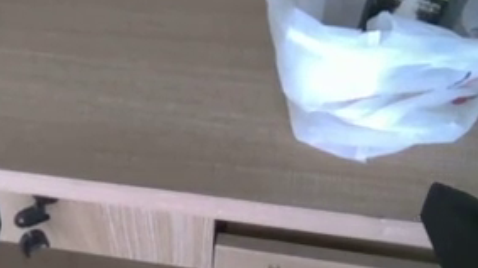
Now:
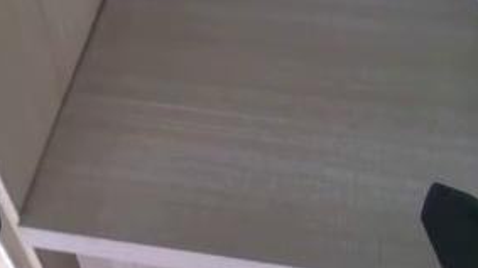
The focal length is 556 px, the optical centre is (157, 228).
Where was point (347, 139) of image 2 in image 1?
[126, 71]
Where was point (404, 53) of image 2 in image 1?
[198, 0]
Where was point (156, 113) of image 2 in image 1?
out of view
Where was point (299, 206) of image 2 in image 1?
[70, 127]
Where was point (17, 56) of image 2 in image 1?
out of view
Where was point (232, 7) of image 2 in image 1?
out of view
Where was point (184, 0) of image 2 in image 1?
out of view
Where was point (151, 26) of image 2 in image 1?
out of view
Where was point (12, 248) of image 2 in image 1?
out of view
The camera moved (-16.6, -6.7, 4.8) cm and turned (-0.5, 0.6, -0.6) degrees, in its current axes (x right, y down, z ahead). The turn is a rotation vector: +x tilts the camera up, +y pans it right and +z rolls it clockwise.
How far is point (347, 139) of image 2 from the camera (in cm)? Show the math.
Same point in image 1: (126, 71)
Lens distortion: small
Without the rotation = (126, 71) rotated by (0.5, -0.6, 0.6) degrees = (122, 65)
Parallax in x = 122 − 347 = -225 px
Pixels from centre = 122 − 157 = -35 px
Depth = (focal length × move right − pixels from centre × move ahead) / parallax = (556 × (-16.6) − (-35) × 4.8) / (-225) = (-9229.6 − (-168)) / (-225) = -9061.6 / (-225) = 40.3 cm
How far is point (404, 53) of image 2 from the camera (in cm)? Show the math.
Same point in image 1: (198, 0)
Lens distortion: small
Without the rotation = (198, 0) rotated by (0.5, -0.6, 0.6) degrees = (195, -5)
Parallax in x = 195 − 404 = -209 px
Pixels from centre = 195 − 157 = 38 px
Depth = (focal length × move right − pixels from centre × move ahead) / parallax = (556 × (-16.6) − 38 × 4.8) / (-209) = (-9229.6 − 182.4) / (-209) = -9412 / (-209) = 45.0 cm
